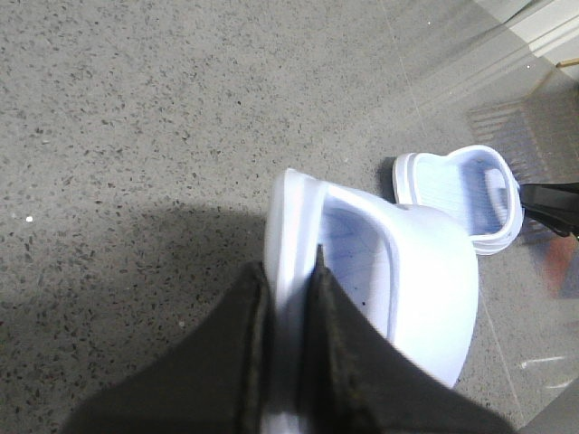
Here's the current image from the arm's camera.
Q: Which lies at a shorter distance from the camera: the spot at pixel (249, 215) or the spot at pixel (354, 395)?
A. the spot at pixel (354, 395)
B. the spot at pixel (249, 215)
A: A
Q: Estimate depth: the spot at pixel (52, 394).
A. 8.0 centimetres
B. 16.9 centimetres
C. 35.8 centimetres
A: B
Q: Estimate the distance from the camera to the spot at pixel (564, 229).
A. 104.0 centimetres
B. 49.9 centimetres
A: B
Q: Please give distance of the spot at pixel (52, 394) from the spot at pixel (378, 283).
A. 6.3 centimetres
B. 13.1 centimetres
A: B
